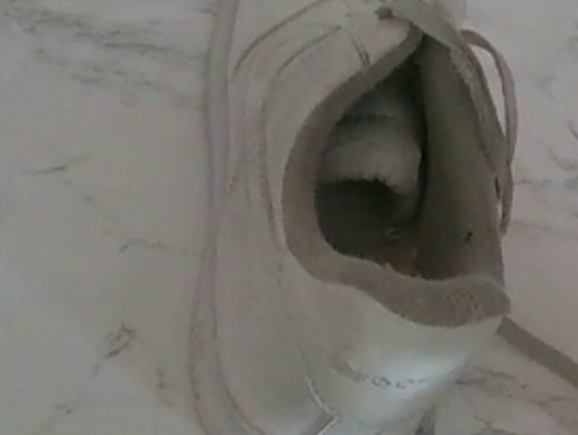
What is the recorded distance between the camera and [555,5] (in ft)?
1.493

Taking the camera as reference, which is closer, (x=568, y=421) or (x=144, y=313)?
(x=144, y=313)

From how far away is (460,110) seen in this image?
0.244m

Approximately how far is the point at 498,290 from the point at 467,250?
0.112 feet

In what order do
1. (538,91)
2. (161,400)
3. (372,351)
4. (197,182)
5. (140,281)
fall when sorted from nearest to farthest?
(372,351), (161,400), (140,281), (197,182), (538,91)

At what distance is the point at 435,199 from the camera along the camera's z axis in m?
0.259

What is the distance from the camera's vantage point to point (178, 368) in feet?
0.916

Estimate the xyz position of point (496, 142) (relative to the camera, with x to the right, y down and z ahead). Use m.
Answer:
(0.061, -0.022, 0.239)

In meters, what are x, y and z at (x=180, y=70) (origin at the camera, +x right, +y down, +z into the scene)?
(-0.044, -0.060, 0.353)

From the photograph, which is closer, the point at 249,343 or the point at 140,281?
the point at 249,343

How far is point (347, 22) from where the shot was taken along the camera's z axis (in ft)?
0.842

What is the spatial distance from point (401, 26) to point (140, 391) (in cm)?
14.1

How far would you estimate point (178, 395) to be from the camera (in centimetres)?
27.4

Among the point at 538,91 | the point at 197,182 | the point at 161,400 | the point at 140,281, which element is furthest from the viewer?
the point at 538,91

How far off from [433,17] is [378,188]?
0.060 meters

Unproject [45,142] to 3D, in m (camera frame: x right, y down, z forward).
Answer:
(-0.088, -0.027, 0.315)

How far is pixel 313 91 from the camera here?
241 millimetres

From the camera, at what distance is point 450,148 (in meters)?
0.250

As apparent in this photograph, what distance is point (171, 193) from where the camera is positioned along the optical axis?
1.041 ft

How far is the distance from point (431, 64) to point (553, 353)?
5.47 inches

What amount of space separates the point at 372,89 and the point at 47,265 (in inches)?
4.87

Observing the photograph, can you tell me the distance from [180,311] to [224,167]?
0.061 meters

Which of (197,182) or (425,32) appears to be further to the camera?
(197,182)
